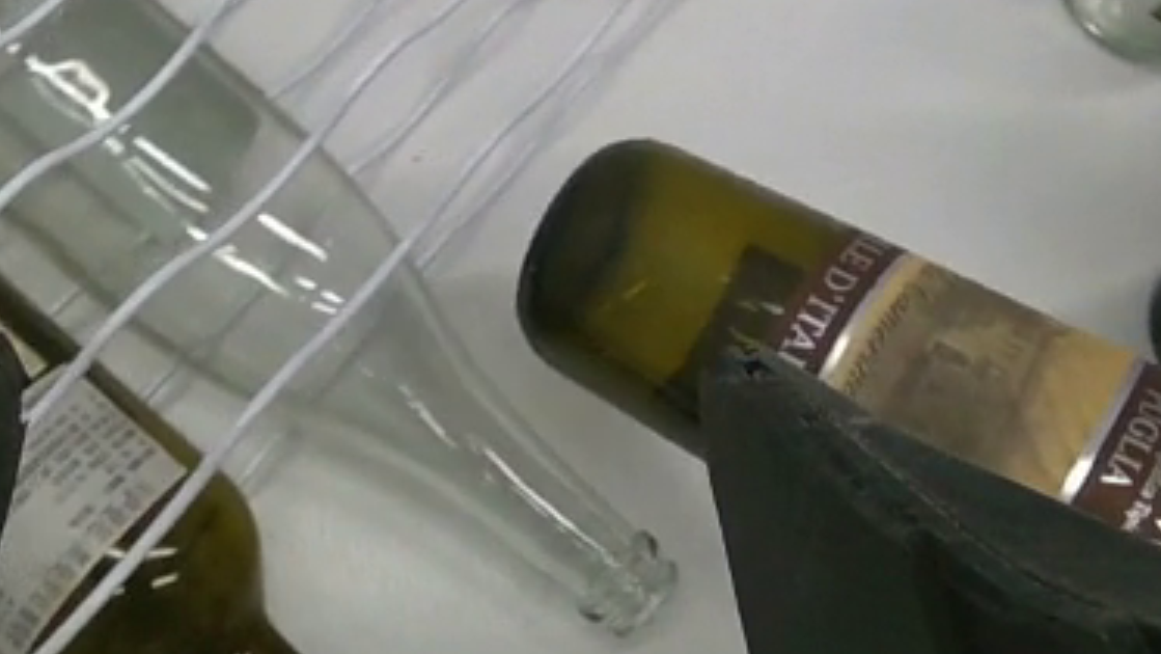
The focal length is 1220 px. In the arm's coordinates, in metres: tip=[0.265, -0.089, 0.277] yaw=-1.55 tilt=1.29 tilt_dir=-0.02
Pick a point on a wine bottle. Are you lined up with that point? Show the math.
Wine bottle: pixel (132, 203)
Going straight down, the gripper lands at: (275, 583)
Error right in the picture: about -0.048 m
Error up in the picture: about 0.102 m
Picture right, in the arm's axes = (cos(yaw), sin(yaw)) = (cos(-1.55), sin(-1.55)) = (0.021, -1.000)
Picture up, in the arm's axes = (-sin(yaw), cos(yaw)) = (1.000, 0.021)
Move = error right * picture right + error up * picture up = -0.048 * (0.021, -1.000) + 0.102 * (1.000, 0.021) = (0.101, 0.050) m
Target = tip + move = (0.265, -0.089) + (0.101, 0.050) = (0.366, -0.039) m
Distance to move = sqrt(0.101^2 + 0.050^2) = 0.113 m
Lined up (within 0.02 m)? 0.113 >= 0.02, so no
